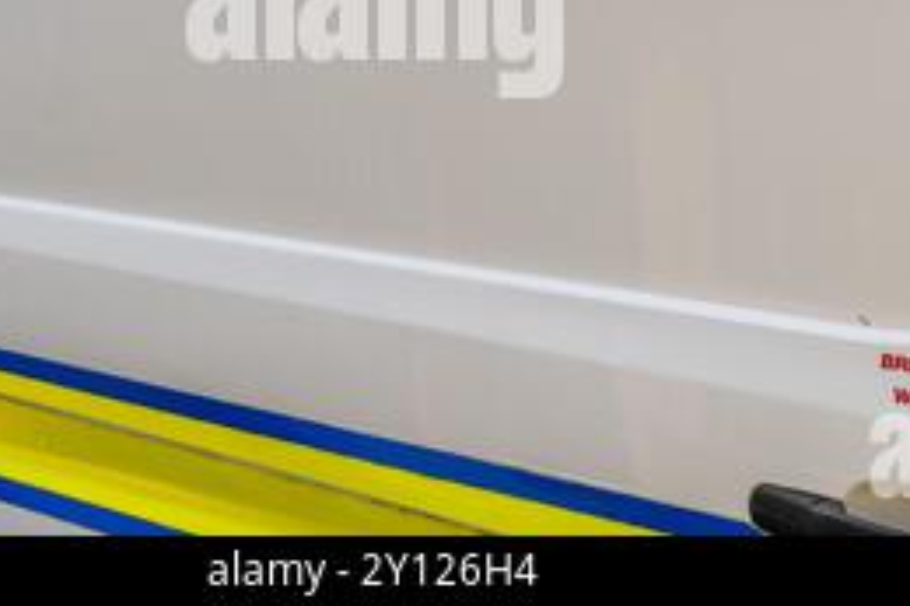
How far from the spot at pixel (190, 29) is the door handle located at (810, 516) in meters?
About 0.88 m apart.
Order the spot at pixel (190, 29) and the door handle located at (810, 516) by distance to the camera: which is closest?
The door handle located at (810, 516) is closest.
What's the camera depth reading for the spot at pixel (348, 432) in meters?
Close to 2.14 m.
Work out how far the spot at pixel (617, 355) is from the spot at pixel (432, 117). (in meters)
I get 0.32 m.
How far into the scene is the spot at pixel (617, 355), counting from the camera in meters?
That's 2.00 m.
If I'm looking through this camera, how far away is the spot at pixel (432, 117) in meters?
Roughly 2.12 m from the viewpoint.
